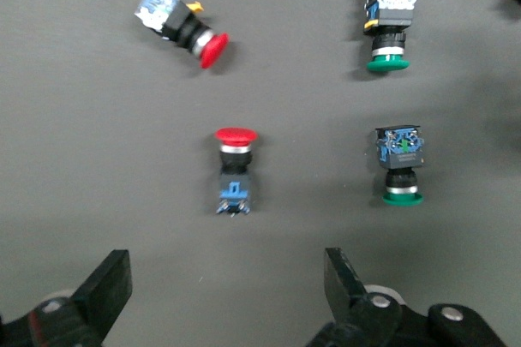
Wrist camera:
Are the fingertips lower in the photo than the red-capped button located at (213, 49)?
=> yes
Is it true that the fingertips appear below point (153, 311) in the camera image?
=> no
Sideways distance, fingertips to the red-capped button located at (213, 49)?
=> left: 2.1 centimetres
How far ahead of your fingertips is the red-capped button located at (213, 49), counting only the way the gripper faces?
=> 13.7 centimetres
